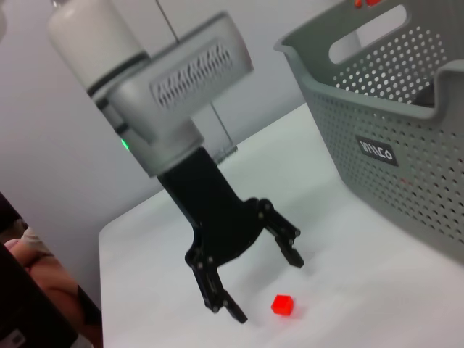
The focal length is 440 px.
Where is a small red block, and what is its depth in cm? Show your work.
Position in the image: (283, 306)
Edge pixels: (273, 302), (293, 307)
Size in pixels = sqrt((293 - 273)**2 + (307 - 302)**2) = 21 px
Real size ~ 1.9 cm
Distance from the camera = focal length * real size / size in pixels = 440 * 1.9 / 21 = 39.8 cm
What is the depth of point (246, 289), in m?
0.474
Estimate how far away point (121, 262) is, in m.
0.658
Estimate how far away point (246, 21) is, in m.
0.800
